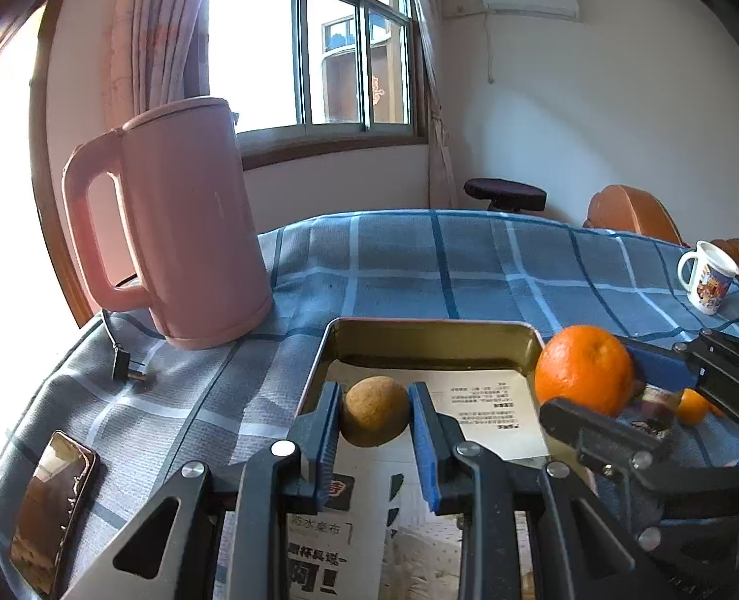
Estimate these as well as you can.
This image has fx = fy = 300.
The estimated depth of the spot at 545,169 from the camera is 79 inches.
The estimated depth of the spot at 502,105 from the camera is 76 inches.
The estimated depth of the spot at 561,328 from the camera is 10 inches.
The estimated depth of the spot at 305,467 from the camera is 3 inches.
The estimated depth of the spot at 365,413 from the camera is 4 inches.
